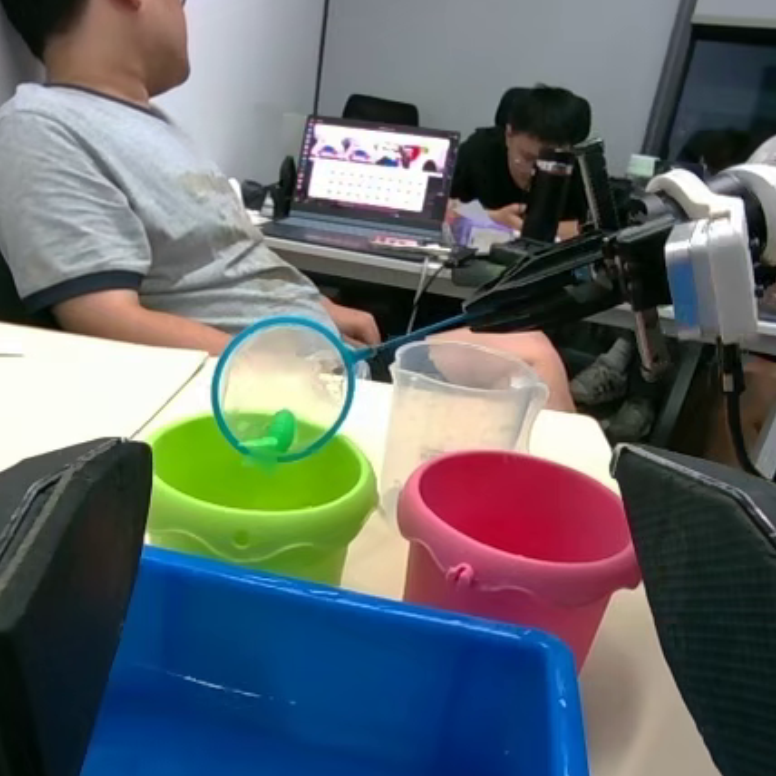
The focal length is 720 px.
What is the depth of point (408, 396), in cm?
44.5
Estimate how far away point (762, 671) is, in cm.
6.7
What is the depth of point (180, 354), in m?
0.744
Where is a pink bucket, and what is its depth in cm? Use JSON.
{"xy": [475, 564], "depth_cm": 29.4}
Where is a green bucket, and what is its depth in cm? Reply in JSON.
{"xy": [283, 519], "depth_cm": 30.2}
